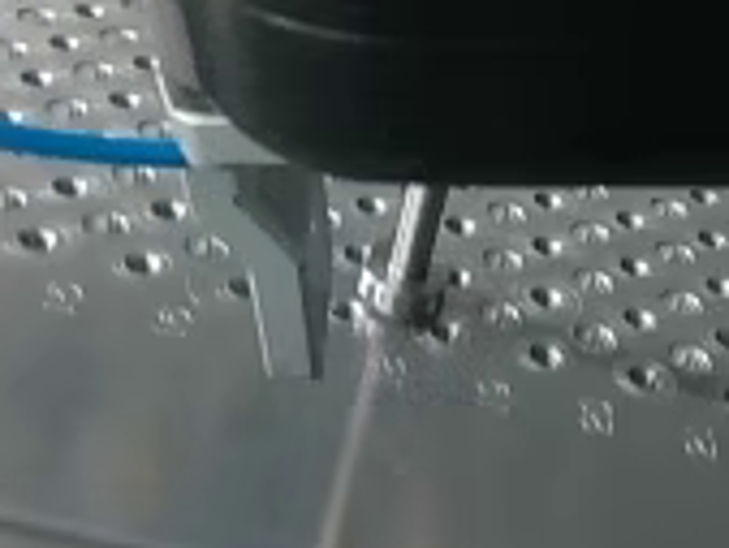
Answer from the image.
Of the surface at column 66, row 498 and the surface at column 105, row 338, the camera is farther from the surface at column 105, row 338.
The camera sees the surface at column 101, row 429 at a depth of eight inches.
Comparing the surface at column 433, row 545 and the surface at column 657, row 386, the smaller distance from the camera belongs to the surface at column 433, row 545.
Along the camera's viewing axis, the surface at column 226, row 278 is ten inches out.
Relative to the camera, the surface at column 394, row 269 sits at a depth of ten inches.
